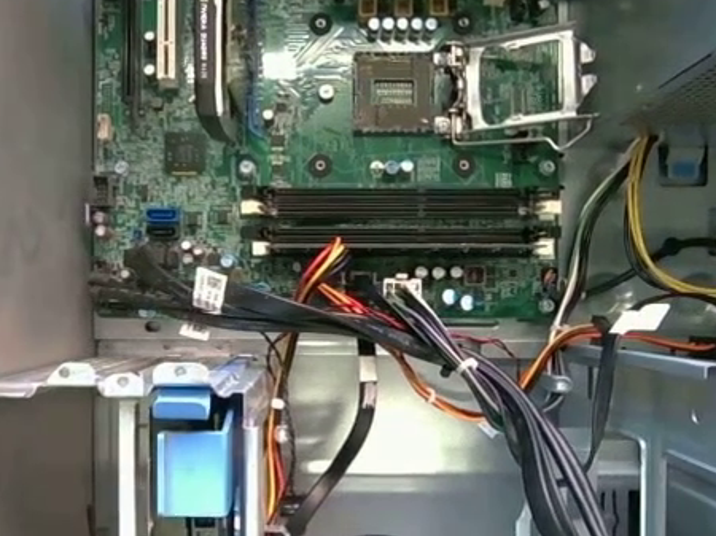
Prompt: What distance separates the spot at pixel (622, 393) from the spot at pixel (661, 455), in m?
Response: 0.034 m.

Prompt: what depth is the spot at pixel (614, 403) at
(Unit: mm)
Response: 273 mm.

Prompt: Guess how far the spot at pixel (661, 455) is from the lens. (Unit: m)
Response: 0.238 m.

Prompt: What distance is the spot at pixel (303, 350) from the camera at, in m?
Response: 0.341 m.

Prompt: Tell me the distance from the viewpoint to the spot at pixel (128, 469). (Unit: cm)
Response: 18.6 cm.

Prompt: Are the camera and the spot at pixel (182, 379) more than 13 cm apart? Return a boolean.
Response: True

